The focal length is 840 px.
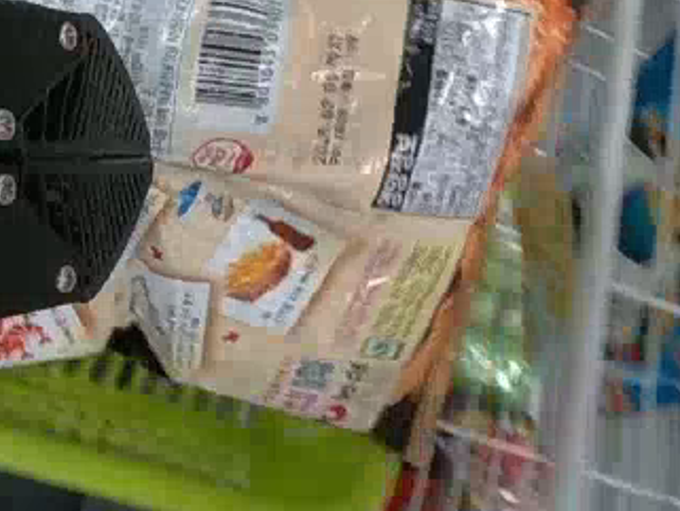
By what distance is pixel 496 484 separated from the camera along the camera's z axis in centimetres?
61.1

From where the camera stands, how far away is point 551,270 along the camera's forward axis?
56.2 cm

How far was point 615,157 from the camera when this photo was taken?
0.313 meters

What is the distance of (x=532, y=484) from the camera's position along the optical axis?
618mm

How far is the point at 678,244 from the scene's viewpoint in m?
0.480

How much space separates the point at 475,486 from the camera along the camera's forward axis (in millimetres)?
614

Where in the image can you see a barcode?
(242, 41)

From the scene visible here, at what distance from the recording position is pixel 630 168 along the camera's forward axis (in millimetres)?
521

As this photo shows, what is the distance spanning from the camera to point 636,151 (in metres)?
0.524
